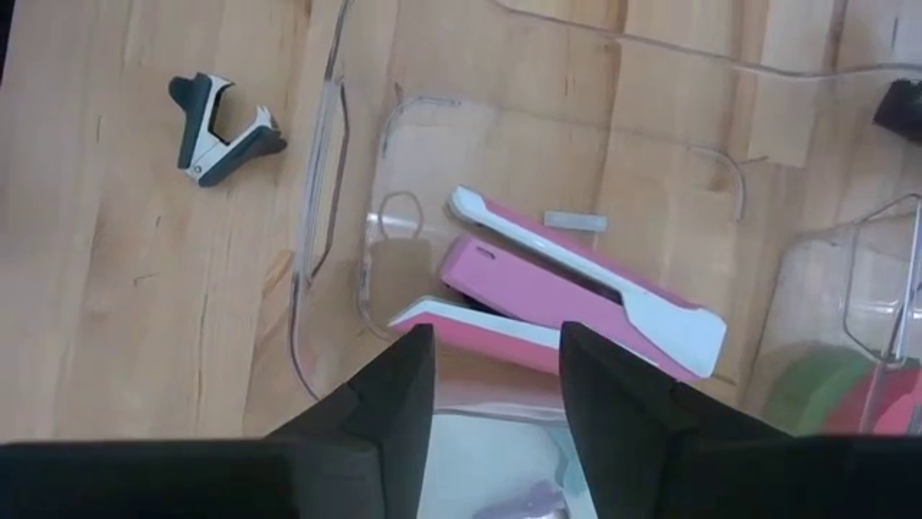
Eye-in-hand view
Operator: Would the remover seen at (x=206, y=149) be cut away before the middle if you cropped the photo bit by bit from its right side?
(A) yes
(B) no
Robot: (B) no
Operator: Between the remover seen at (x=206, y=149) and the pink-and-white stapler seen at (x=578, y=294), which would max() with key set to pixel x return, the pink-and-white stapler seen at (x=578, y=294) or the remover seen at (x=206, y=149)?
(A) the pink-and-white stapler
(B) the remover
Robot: (A) the pink-and-white stapler
